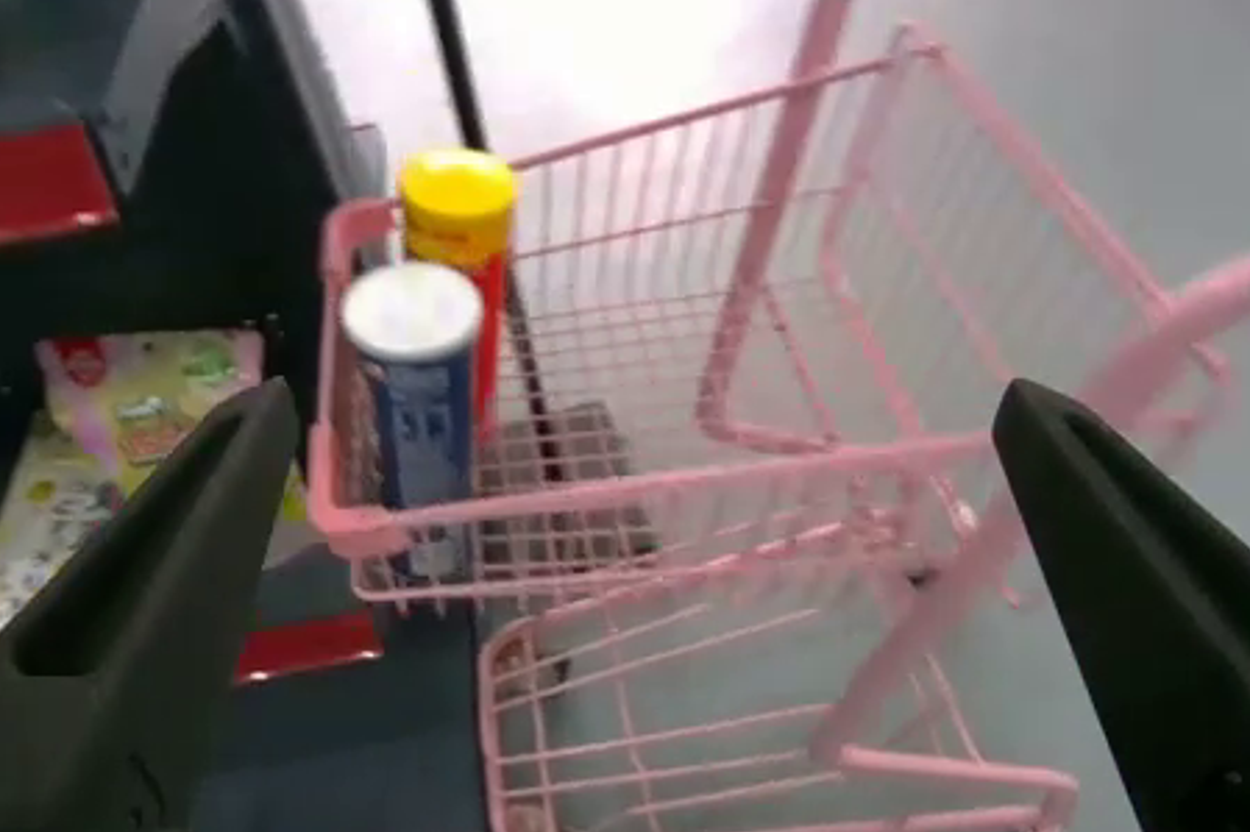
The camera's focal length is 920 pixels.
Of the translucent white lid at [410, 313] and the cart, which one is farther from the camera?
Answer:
the cart
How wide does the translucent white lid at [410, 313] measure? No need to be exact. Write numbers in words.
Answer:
sixty-eight millimetres
